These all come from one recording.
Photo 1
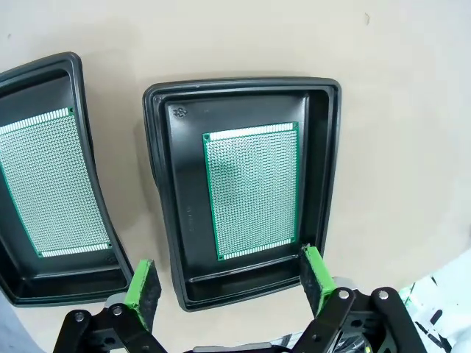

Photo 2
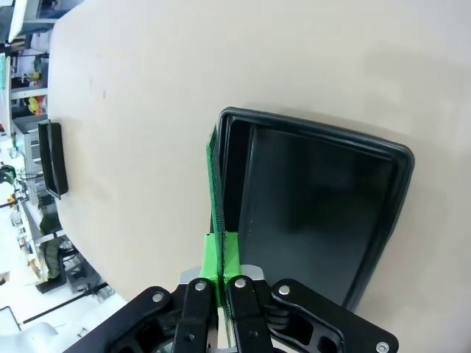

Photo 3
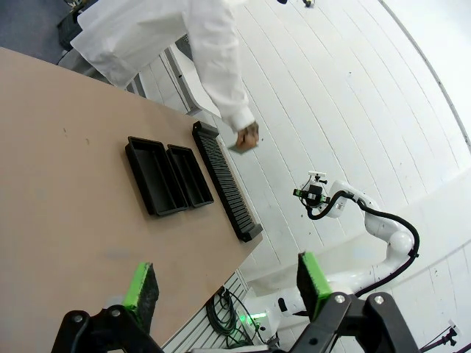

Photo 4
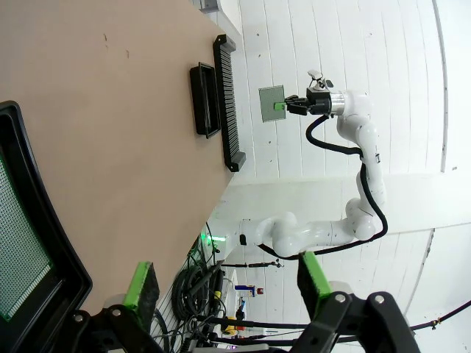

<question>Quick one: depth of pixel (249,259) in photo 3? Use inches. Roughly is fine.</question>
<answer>86 in</answer>
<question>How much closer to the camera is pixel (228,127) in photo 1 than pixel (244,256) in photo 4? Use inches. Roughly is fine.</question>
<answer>86 in</answer>
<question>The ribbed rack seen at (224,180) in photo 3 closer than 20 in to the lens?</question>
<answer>No</answer>
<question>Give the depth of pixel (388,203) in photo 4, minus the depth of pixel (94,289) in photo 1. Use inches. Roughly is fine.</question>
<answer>71 in</answer>
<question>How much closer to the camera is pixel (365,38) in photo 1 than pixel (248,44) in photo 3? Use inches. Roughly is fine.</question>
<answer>79 in</answer>
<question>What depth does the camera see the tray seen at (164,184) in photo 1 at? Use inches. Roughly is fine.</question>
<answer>7 in</answer>
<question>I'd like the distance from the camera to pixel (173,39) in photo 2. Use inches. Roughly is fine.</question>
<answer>10 in</answer>
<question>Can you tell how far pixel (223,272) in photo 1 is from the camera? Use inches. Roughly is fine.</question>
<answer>10 in</answer>
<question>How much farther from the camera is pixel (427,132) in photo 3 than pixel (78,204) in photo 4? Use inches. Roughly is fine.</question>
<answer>57 in</answer>
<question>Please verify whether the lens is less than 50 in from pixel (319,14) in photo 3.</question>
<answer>No</answer>
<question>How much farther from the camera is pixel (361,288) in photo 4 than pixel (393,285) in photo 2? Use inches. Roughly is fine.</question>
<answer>84 in</answer>
